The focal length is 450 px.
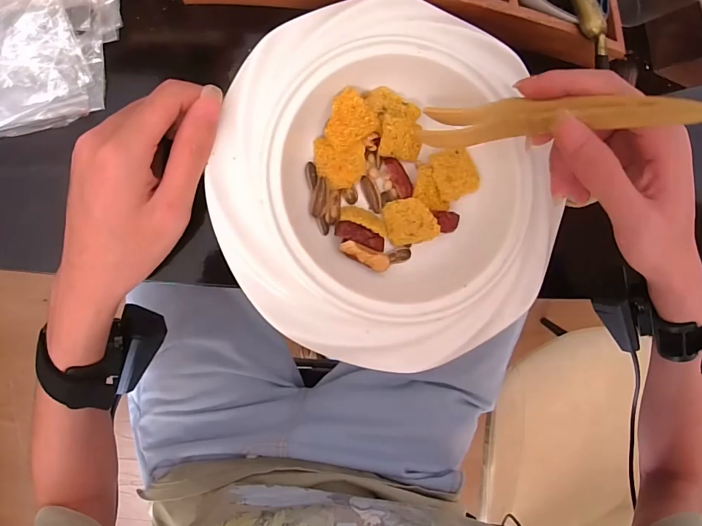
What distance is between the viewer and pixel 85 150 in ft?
0.615

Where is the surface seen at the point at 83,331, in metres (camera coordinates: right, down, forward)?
(-0.151, 0.040, 0.222)

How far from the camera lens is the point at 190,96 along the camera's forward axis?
20.3 cm

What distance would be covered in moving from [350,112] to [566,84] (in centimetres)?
12.4

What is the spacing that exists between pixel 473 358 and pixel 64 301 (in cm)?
39.1

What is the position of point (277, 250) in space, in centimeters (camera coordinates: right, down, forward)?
(-3.8, -0.7, 23.3)

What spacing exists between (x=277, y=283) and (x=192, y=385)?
280mm

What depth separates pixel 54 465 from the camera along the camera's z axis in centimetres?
25.6

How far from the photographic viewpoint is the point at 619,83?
179mm

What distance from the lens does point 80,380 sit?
0.240 m

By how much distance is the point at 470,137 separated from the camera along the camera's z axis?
0.795ft

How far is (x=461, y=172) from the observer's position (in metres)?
0.279

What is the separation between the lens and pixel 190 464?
418mm

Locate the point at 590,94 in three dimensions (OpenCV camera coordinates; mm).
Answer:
(118, -80, 184)

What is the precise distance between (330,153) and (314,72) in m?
0.049

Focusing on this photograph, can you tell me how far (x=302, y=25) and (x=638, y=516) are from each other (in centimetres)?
45.7

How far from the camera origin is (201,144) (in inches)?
8.21
